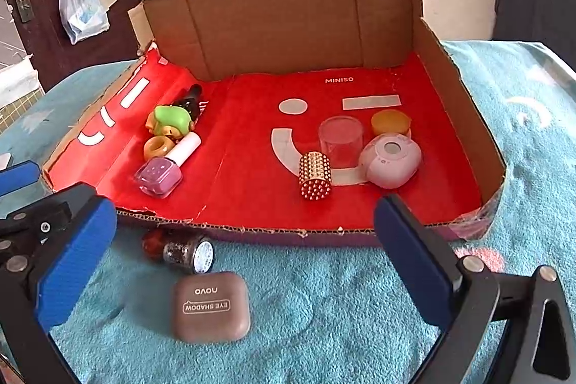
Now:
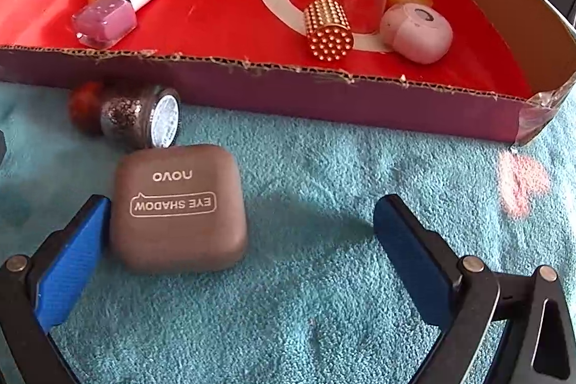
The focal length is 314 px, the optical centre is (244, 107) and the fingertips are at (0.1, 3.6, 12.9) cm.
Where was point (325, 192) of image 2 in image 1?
[303, 295]
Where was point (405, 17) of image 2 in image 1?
[375, 156]
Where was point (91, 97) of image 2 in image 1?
[156, 241]
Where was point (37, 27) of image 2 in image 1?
[108, 179]
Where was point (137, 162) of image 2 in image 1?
[186, 283]
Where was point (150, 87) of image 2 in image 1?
[192, 238]
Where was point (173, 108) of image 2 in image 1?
[208, 248]
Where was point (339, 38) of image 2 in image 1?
[319, 186]
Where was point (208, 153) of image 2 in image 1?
[227, 278]
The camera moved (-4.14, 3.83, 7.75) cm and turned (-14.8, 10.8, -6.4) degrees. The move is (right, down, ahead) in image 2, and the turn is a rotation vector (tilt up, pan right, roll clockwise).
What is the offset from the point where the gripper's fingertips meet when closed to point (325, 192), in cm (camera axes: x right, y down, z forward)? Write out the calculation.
In image 1: (303, 295)
Lens distortion: large, but it mostly cancels out here
With the camera's turn undone = (303, 295) rotated by (14.8, -10.8, 6.4) degrees = (225, 198)
Disparity in x = 225 − 325 = -100 px
Pixels from centre = 225 − 244 = -19 px
Depth = (focal length × move right − pixels from centre × move ahead) ÷ disparity = (314 × (-4.14) − (-19) × 7.75) ÷ (-100) = (-1299.96 − (-147.25)) ÷ (-100) = -1152.71 ÷ (-100) = 11.5 cm
Right of the camera ≈ 3.1 cm
Down from the camera ≈ 3.3 cm
From the fingertips = (right, down, depth) − fingertips = (3.1, 3.3, 11.5) − (0.1, 3.6, 12.9) = (3.0, -0.3, -1.4) cm
Between the fingers? maybe
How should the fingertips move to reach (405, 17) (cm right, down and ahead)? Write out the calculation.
In image 1: (375, 156)
Lens distortion: too large to triangulate
Depth by eye ≈ 16.3 cm
Right of the camera ≈ 9.6 cm
Down from the camera ≈ -5.3 cm
From the fingertips = (right, down, depth) − fingertips = (9.6, -5.3, 16.3) − (0.1, 3.6, 12.9) = (9.5, -8.9, 3.4) cm
Between the fingers? no
